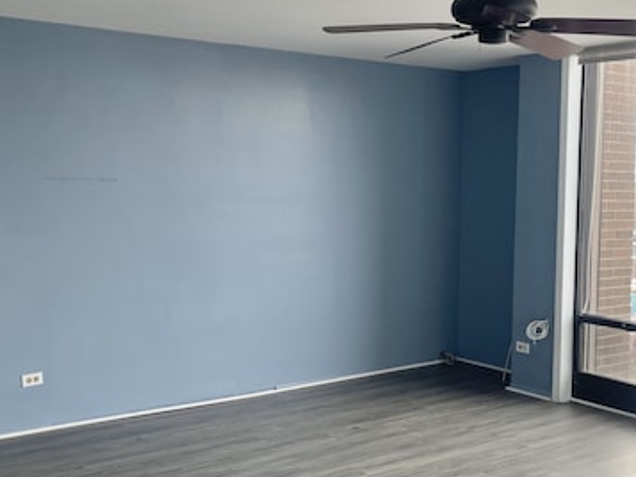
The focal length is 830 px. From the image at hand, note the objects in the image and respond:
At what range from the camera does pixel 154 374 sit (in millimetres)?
5766

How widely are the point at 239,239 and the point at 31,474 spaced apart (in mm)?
2170

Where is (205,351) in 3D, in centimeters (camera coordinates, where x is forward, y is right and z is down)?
(597, -79, 80)

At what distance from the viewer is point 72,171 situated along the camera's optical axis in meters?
5.41

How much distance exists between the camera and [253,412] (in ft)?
19.0

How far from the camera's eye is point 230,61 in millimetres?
5968

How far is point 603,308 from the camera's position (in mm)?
5851

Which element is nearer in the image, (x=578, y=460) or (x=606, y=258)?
(x=578, y=460)

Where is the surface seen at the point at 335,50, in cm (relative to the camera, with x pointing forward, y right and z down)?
(612, 14, -138)

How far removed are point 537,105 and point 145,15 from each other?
2848 mm

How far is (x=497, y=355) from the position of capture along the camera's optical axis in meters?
6.86

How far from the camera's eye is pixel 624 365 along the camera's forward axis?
18.6 feet

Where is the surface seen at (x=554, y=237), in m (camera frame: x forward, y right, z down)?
(5.96, 1.73, -0.01)

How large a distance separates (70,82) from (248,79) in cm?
126

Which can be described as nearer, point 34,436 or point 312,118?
point 34,436

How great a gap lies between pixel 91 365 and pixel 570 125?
145 inches

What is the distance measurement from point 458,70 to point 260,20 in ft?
8.33

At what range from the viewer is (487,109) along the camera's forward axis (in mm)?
6890

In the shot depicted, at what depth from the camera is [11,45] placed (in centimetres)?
517

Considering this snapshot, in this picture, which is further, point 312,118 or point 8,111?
point 312,118

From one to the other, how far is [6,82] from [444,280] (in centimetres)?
378
